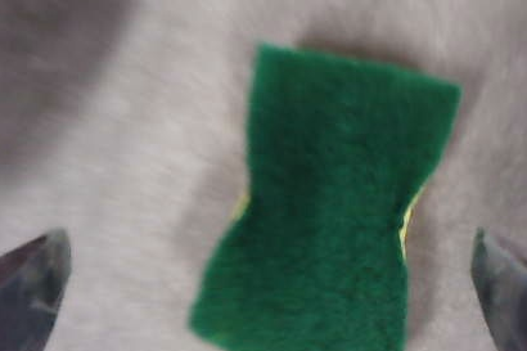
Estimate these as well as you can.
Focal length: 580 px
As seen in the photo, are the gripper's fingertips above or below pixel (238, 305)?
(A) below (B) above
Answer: (B)
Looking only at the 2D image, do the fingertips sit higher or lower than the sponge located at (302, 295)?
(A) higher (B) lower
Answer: (A)
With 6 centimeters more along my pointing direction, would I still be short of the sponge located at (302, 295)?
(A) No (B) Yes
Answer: (A)
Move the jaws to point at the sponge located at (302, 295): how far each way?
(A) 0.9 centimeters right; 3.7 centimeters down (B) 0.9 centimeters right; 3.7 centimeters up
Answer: (A)
